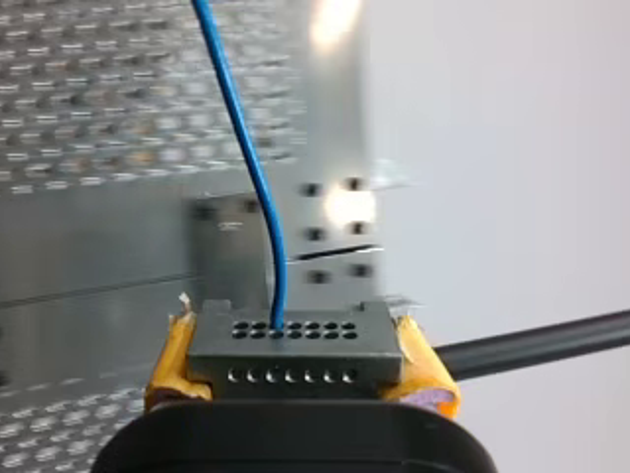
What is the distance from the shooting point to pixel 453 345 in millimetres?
482

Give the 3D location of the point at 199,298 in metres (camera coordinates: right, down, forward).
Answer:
(-0.076, 0.041, 0.387)

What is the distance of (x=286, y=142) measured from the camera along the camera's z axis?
1.294 ft

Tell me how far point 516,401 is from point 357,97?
0.27 meters

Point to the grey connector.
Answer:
(290, 347)

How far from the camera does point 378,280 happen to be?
1.367 ft

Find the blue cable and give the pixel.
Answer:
[247,148]

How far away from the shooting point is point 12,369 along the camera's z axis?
0.36m

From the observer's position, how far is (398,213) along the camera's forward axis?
0.44 m

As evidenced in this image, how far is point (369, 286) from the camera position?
415 mm

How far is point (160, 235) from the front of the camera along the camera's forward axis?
1.245 ft

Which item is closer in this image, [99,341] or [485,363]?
[99,341]

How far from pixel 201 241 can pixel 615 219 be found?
327 millimetres

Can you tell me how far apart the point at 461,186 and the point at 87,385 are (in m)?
0.30

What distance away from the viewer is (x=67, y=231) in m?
0.37

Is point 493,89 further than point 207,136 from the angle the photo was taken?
Yes

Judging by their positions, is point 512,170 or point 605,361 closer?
point 512,170

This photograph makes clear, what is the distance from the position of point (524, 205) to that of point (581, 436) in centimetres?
19.8

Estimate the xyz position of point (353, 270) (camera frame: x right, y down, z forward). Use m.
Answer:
(0.027, 0.024, 0.412)
